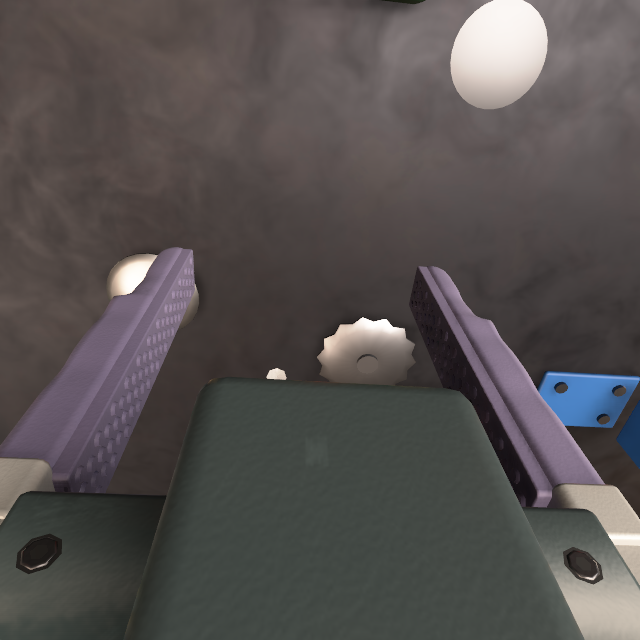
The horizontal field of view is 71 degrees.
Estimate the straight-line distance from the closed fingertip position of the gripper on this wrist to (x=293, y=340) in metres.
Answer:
0.382

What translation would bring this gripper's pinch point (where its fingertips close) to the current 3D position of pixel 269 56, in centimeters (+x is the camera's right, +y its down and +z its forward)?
(-3.9, -21.4, 22.5)

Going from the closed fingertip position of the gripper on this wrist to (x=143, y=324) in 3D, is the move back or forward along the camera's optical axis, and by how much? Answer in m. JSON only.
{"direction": "back", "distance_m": 0.052}

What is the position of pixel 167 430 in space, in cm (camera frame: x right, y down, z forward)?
(-20.8, 15.1, 61.5)

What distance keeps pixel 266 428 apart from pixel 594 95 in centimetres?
50.5

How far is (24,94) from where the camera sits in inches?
15.80

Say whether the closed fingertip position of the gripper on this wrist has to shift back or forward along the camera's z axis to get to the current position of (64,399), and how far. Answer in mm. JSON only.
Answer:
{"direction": "back", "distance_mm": 79}

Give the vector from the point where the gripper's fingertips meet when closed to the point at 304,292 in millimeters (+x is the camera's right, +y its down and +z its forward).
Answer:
(-12, -16, 345)

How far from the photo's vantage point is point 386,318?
0.535 metres

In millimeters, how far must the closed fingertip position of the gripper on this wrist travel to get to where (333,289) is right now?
346

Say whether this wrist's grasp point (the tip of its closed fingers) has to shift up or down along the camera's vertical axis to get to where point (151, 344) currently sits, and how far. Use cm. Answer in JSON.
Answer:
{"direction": "down", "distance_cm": 2.2}

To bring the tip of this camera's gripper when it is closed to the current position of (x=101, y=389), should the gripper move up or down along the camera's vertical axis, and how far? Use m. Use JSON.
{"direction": "down", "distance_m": 0.030}

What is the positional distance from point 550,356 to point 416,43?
0.398m

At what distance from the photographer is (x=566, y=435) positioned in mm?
94

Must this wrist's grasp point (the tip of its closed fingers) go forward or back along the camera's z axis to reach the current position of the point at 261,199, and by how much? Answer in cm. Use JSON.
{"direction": "forward", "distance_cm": 28.9}

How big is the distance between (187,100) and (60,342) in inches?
12.62

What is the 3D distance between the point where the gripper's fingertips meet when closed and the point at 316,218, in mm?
314

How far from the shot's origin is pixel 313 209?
0.464m

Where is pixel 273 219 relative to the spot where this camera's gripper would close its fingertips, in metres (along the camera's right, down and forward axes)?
(-0.043, -0.089, 0.300)

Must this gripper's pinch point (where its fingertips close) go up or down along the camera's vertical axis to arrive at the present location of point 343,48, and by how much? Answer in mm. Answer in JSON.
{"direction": "up", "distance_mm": 220}
